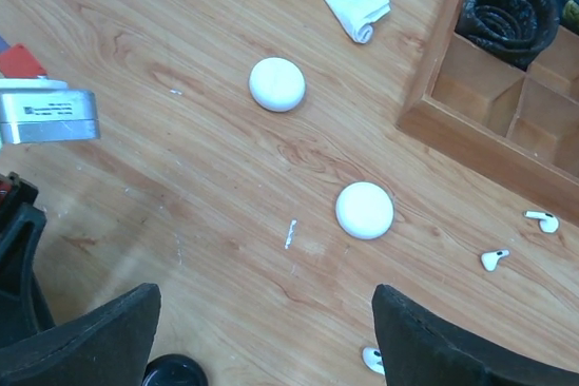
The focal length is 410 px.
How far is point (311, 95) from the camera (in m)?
0.381
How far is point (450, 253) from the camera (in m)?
0.369
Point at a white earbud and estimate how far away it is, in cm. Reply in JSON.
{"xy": [549, 224], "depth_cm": 39.4}
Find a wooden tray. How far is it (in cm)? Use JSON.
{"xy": [531, 129], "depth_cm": 42.7}
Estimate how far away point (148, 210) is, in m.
0.317
